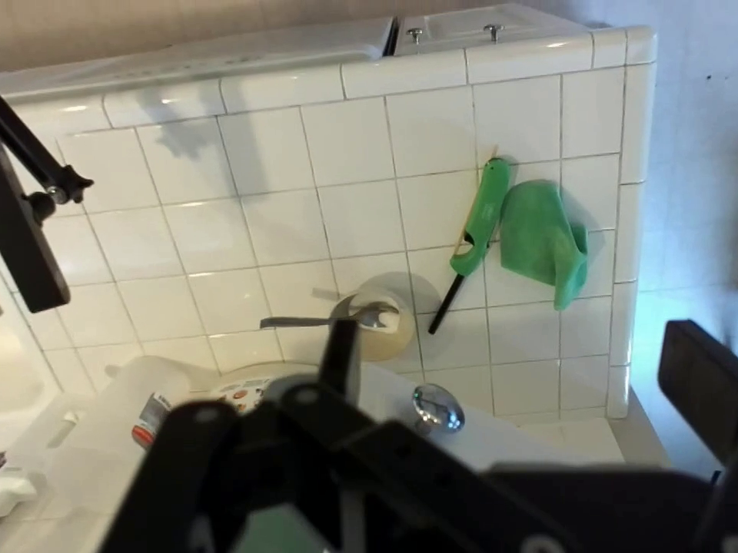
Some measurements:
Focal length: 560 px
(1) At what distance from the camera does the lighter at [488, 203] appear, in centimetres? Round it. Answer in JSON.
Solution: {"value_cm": 76}
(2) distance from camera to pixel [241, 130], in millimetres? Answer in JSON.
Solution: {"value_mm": 762}
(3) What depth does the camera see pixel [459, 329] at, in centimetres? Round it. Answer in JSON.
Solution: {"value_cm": 90}
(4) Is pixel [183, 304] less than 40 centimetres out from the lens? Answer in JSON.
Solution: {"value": false}
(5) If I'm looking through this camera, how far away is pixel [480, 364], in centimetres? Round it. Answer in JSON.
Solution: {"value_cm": 93}
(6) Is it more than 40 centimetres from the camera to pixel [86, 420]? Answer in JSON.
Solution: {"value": true}
